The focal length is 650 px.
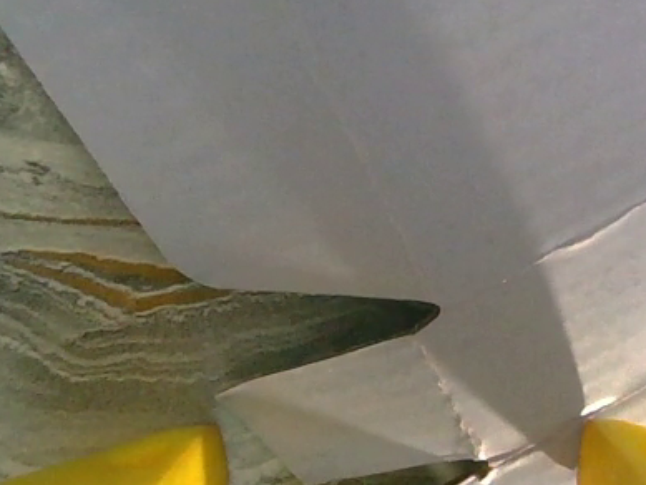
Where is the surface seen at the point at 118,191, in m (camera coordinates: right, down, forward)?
(-0.023, -0.006, 0.077)

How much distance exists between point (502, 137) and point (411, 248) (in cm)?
1.9

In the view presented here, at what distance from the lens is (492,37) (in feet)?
0.24

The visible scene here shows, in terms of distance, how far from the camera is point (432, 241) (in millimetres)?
87

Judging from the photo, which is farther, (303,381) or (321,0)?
(303,381)

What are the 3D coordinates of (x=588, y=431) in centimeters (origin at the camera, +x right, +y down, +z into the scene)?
(3.8, 2.7, 9.0)

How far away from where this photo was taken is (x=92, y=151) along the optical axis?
75mm

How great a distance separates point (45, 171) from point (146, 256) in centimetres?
1.5

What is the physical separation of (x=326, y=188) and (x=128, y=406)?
4.0cm

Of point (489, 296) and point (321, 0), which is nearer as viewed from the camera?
point (321, 0)

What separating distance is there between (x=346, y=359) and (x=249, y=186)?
2.9 centimetres

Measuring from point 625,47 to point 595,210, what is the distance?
23mm

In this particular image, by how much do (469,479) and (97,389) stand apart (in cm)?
6.0

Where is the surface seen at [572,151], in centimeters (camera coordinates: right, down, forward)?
(3.3, -1.2, 8.3)

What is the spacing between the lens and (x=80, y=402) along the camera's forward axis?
0.09 metres

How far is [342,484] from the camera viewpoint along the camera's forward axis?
0.10m

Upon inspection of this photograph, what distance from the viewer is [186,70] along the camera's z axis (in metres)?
0.07

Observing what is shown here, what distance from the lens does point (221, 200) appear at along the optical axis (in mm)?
80

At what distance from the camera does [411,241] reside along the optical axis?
0.282ft

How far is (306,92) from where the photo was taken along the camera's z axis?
0.246 ft
